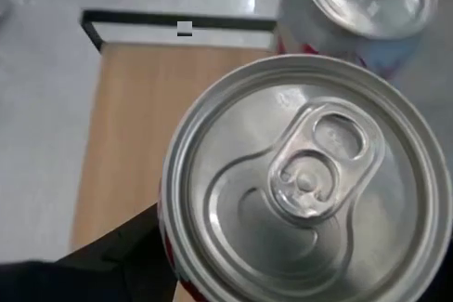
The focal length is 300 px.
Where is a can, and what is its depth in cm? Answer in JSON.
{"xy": [305, 209], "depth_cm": 6.6}
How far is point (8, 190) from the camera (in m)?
0.340
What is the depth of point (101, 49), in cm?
23.8
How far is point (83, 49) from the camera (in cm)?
40.6
